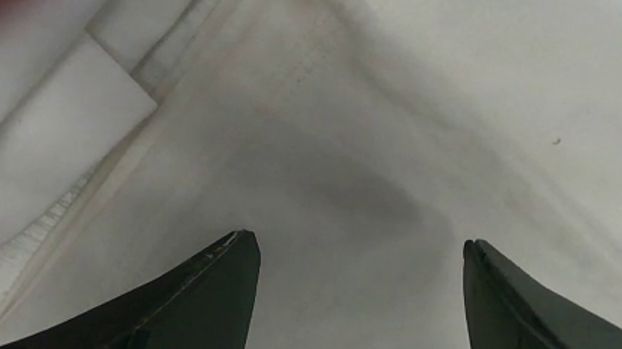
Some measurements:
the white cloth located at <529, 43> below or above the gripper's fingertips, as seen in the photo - above
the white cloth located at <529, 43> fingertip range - 0.078 m
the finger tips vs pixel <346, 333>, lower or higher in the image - higher
